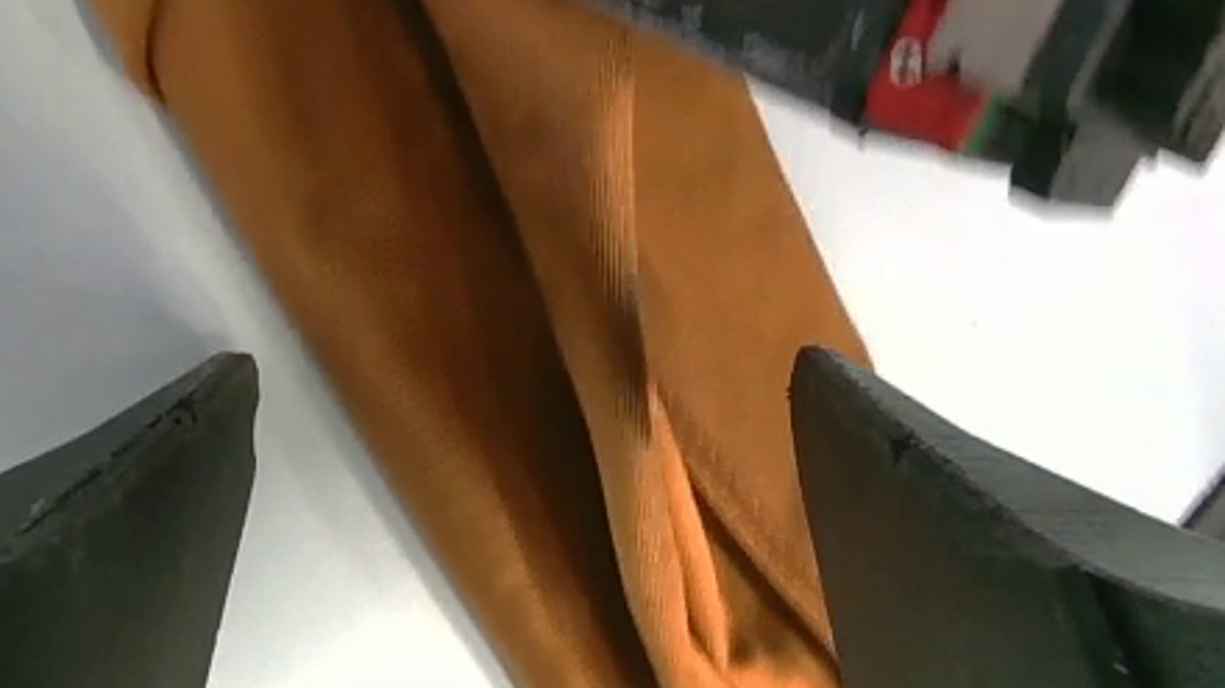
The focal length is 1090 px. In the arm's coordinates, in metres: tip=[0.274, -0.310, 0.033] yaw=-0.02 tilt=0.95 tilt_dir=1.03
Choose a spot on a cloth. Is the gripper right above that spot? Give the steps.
Cloth: pixel (519, 218)
Going straight down, the gripper lands at: (439, 352)
Offset right in the image ≈ 0.006 m
Offset up in the image ≈ 0.021 m
Image right, in the arm's axes = (cos(yaw), sin(yaw)) = (cos(-0.02), sin(-0.02)) = (1.000, -0.020)
Image up, in the arm's axes = (-sin(yaw), cos(yaw)) = (0.020, 1.000)
Move = offset right · image right + offset up · image up = 0.006 · (1.000, -0.020) + 0.021 · (0.020, 1.000) = (0.006, 0.021) m
Goal = tip + move = (0.274, -0.310) + (0.006, 0.021) = (0.280, -0.289) m
Distance to move = √(0.006² + 0.021²) = 0.022 m
Lined up (within 0.02 m)? 0.022 ≥ 0.02, so no
